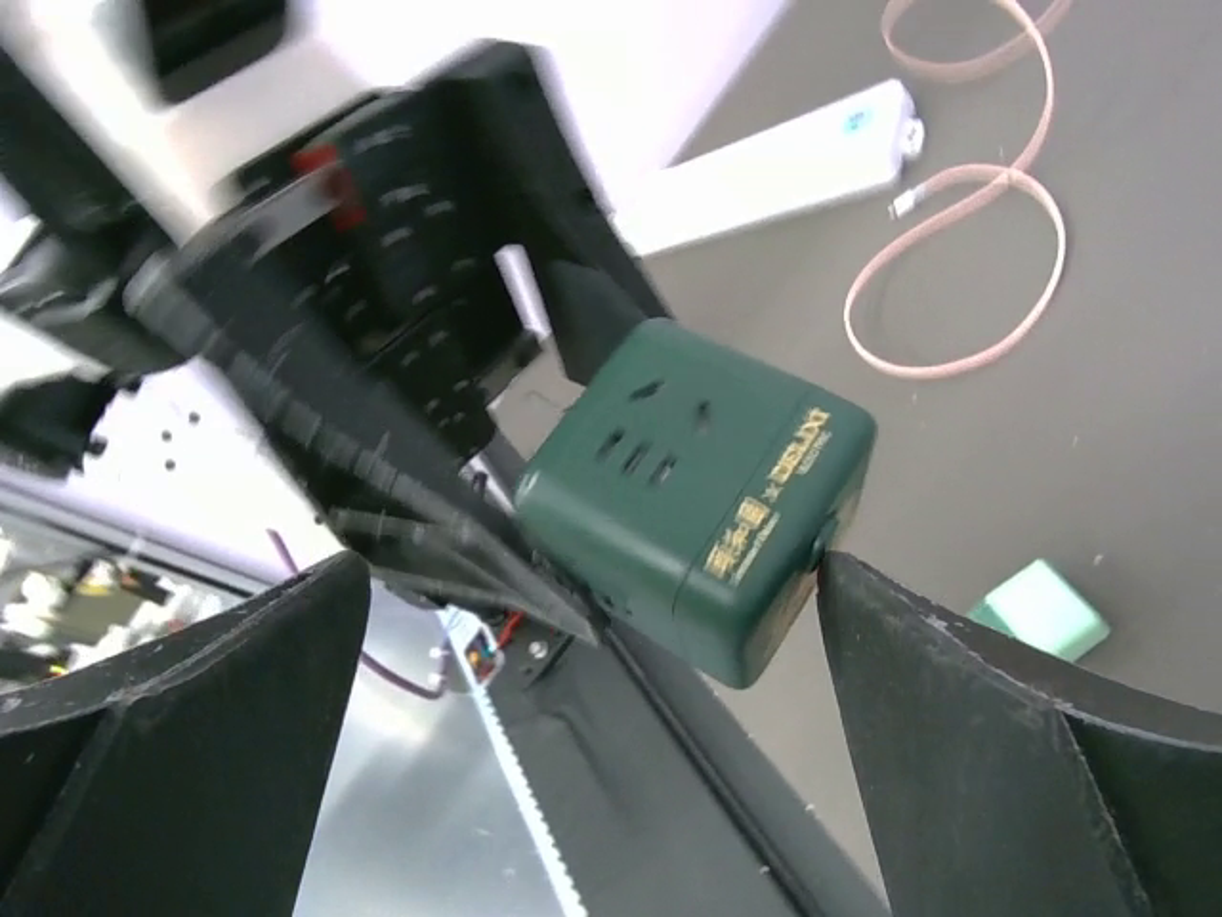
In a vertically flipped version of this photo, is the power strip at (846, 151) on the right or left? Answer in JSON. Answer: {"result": "right"}
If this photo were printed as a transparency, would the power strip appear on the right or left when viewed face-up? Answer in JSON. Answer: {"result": "right"}
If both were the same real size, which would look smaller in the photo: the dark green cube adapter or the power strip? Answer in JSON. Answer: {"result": "the power strip"}
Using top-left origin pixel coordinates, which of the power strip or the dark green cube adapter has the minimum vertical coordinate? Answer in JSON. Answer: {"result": "the power strip"}
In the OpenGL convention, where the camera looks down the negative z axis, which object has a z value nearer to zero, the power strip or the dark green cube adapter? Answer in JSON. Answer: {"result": "the dark green cube adapter"}
